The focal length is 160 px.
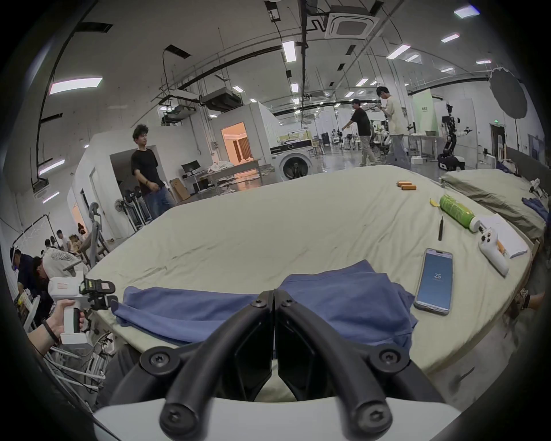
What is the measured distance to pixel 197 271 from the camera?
0.42 metres

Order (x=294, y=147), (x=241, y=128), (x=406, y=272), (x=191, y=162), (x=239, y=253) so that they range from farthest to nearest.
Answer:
(x=241, y=128), (x=191, y=162), (x=294, y=147), (x=239, y=253), (x=406, y=272)

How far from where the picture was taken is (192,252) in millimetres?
524

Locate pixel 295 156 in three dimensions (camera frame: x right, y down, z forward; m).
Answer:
(0.272, -0.872, 2.108)

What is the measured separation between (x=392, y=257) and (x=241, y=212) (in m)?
0.64

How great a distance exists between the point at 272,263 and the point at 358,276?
20.2 cm

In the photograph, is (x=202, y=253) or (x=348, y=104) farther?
(x=348, y=104)

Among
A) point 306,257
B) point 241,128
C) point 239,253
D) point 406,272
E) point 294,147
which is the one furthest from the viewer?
point 241,128

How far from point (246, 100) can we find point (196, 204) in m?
8.89

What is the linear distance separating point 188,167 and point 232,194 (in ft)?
18.72

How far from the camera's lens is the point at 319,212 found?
56.9 centimetres

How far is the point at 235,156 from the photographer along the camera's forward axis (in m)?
7.32

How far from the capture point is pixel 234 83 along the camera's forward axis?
6.45 m

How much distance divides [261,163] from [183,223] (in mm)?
6634

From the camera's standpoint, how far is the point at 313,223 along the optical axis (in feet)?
1.68

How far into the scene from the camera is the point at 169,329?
23.9 centimetres

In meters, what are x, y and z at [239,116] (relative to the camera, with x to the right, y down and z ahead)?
(-1.591, -4.601, 6.123)

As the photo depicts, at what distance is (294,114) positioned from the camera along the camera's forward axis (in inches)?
289.49

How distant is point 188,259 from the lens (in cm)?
48.9

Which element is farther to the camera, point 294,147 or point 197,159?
point 197,159

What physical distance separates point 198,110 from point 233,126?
179.6cm

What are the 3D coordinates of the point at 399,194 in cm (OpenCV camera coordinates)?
(49.5, -10.5, 52.9)

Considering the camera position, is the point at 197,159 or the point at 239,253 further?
the point at 197,159
